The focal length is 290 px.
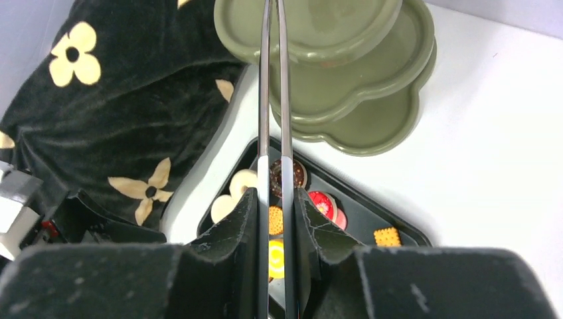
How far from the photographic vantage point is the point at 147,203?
1.732ft

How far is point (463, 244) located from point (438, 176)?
0.096 m

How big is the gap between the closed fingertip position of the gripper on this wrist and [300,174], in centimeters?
32.1

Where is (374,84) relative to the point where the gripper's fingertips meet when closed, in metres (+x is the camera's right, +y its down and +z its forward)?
(0.111, -0.105, 0.182)

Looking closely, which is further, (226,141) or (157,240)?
(226,141)

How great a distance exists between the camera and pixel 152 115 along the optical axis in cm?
46.3

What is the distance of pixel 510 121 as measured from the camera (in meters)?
0.389

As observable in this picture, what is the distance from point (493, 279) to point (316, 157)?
18.07 inches

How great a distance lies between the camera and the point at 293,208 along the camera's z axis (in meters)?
0.119

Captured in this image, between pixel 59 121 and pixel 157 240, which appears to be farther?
pixel 59 121

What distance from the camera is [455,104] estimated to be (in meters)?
0.420

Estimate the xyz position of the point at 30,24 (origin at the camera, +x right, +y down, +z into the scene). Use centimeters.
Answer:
(-44.4, -24.3, 50.9)

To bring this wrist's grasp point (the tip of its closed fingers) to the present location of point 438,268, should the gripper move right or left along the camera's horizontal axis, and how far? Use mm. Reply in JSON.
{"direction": "right", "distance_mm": 20}

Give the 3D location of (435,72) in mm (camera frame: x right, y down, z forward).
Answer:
(240, -135, 438)

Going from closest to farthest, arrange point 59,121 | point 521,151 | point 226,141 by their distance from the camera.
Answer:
point 521,151, point 59,121, point 226,141

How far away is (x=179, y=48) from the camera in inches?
17.47

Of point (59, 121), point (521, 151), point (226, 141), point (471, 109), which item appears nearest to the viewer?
point (521, 151)

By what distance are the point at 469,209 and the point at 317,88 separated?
267 mm

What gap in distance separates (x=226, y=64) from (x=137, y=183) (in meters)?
0.261

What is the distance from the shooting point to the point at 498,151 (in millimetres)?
388

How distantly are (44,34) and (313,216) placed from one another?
0.671 m

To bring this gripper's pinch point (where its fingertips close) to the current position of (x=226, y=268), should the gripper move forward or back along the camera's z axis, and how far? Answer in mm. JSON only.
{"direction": "back", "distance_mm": 105}

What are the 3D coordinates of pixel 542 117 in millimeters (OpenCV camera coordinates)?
(347, -56, 376)

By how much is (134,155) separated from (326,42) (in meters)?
0.371

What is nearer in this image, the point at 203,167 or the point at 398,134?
the point at 398,134

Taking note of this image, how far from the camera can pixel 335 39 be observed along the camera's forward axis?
242 millimetres

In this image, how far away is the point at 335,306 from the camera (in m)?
0.047
